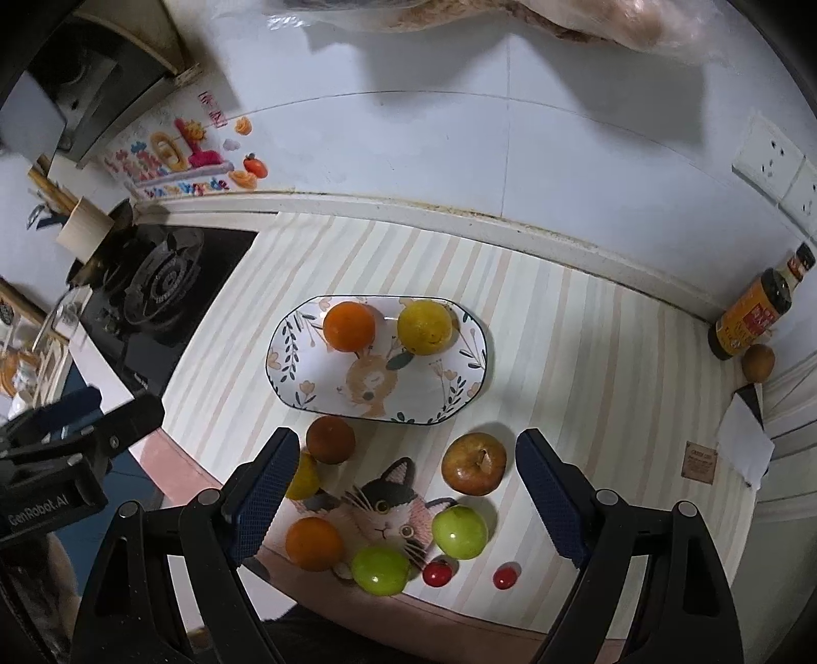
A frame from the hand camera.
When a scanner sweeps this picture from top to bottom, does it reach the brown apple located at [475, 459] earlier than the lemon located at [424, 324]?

no

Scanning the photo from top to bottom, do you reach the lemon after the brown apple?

no

